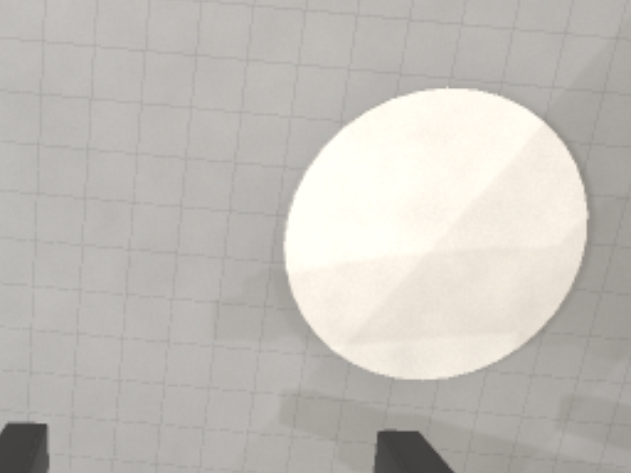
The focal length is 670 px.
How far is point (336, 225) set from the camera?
20.8cm

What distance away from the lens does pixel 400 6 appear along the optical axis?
0.20m

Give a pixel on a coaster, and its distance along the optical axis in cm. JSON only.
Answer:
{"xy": [435, 232], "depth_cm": 21.5}

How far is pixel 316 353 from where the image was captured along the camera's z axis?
220 millimetres

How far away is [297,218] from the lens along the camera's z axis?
205 mm
